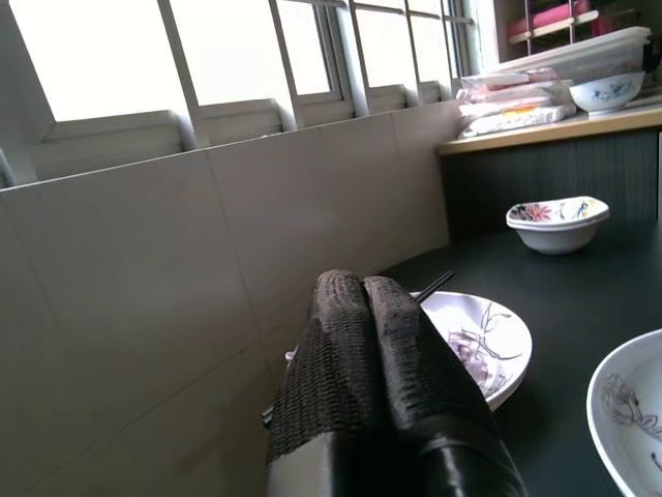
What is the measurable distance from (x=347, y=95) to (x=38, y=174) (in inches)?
20.64

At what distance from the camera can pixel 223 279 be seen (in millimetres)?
469

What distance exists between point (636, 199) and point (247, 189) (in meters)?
0.61

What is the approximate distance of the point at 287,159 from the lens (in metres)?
0.54

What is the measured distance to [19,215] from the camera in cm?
32.6

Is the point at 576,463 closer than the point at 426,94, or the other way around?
the point at 576,463

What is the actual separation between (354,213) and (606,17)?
1.01m

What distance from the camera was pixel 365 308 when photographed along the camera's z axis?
76mm

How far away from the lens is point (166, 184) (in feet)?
1.37

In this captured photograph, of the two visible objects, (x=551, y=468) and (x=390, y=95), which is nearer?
(x=551, y=468)

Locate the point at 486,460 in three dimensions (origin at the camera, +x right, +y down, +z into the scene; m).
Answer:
(0.021, 0.029, 0.058)

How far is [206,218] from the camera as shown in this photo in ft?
1.48

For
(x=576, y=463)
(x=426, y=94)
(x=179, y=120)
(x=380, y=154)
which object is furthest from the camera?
(x=426, y=94)

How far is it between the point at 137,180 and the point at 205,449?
289mm

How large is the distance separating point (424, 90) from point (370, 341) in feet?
3.24

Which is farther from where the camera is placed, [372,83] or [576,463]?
[372,83]

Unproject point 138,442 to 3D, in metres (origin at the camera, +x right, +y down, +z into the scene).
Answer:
(-0.186, 0.184, 0.396)

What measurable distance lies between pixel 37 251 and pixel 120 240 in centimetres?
6.5

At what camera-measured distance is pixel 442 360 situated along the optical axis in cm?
6.5

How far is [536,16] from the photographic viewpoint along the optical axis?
112.2 centimetres

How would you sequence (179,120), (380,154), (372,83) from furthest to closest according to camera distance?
(372,83)
(380,154)
(179,120)

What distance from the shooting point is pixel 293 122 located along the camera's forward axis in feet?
2.05

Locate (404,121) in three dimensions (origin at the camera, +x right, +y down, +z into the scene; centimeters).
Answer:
(12.8, -23.1, 76.0)
